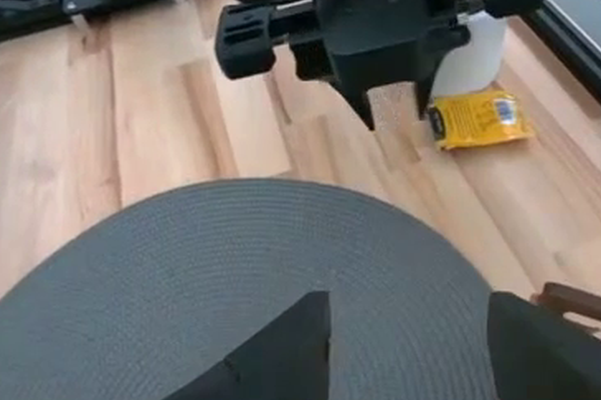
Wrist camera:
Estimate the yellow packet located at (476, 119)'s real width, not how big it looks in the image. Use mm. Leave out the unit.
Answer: 73
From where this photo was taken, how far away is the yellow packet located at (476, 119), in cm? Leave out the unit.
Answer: 42.1
